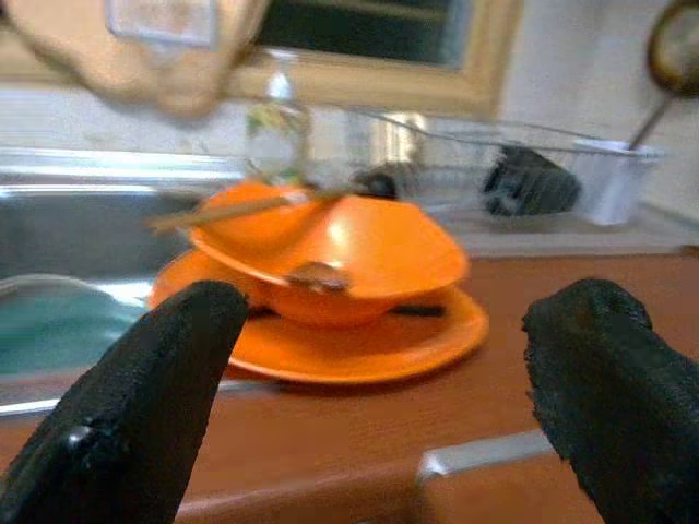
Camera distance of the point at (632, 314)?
7.8cm
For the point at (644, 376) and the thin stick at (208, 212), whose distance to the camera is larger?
the thin stick at (208, 212)
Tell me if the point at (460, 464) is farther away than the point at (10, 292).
no
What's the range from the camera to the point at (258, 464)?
20.7cm
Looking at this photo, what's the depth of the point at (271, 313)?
30.8cm
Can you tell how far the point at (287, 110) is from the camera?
54.3cm
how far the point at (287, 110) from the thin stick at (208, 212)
29.8cm
